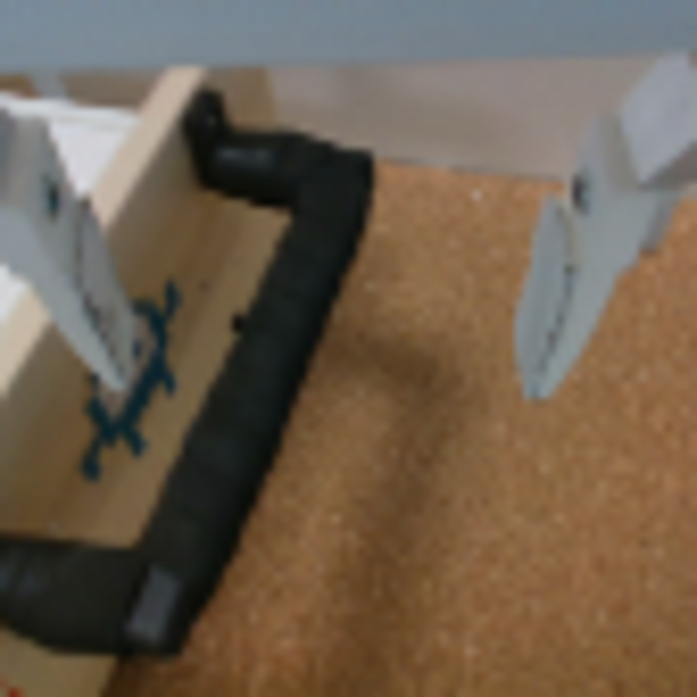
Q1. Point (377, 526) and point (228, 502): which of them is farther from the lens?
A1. Point (377, 526).

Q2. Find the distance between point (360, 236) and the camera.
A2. 34.9 centimetres.

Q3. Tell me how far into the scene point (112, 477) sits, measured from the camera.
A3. 35.4 centimetres.

